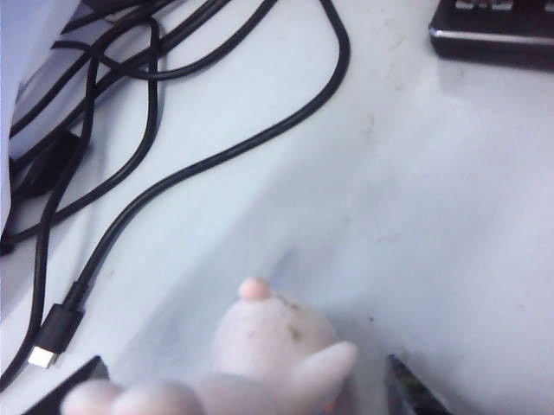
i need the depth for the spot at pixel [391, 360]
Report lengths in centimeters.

9.3 centimeters

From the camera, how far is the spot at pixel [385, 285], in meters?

0.112 meters

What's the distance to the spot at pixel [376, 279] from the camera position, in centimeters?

11.4 centimeters

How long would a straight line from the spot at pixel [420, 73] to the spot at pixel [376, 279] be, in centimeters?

7.1 centimeters

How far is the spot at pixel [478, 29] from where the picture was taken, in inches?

4.5 inches

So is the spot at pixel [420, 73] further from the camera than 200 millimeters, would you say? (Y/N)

N

